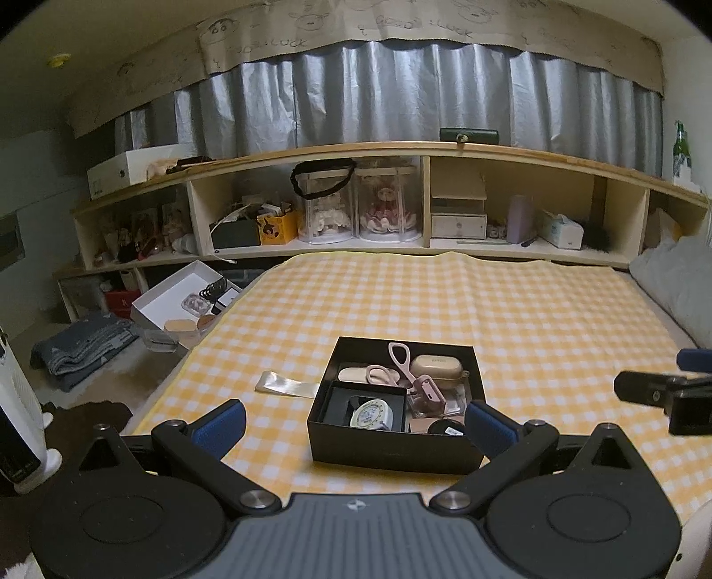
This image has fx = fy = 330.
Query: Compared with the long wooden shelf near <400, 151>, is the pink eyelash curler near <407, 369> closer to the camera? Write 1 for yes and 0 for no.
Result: 1
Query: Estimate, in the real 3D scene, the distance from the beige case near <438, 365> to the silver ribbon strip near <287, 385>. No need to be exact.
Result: 225 mm.
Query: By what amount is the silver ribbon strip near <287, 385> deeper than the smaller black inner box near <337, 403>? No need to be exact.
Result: 71 mm.
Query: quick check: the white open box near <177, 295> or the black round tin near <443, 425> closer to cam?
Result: The black round tin.
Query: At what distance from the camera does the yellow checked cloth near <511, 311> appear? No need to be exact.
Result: 644 mm.
